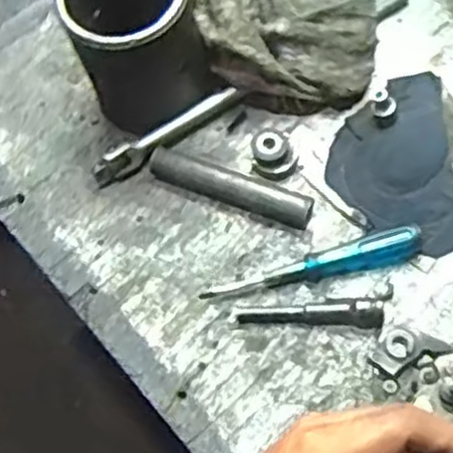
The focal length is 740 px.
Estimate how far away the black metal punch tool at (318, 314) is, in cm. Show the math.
Edges: (233, 314), (384, 314)
Physical size across the view: about 13.1 cm
Apparent size = 384 - 233 = 151 px
Depth = focal length * physical size / apparent size = 740 * 13.1 / 151 = 64.2 cm
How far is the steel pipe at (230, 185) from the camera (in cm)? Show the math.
Edges: (150, 158), (311, 217)
Physical size across the view: about 16.0 cm
Apparent size = sqrt((311 - 150)^2 + (217 - 158)^2) = 171 px
Depth = focal length * physical size / apparent size = 740 * 16.0 / 171 = 69.2 cm
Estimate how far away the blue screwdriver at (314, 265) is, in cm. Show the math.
Edges: (199, 296), (421, 240)
Physical size across the view: about 20.3 cm
Apparent size = sqrt((421 - 199)^2 + (296 - 240)^2) = 229 px
Depth = focal length * physical size / apparent size = 740 * 20.3 / 229 = 65.6 cm
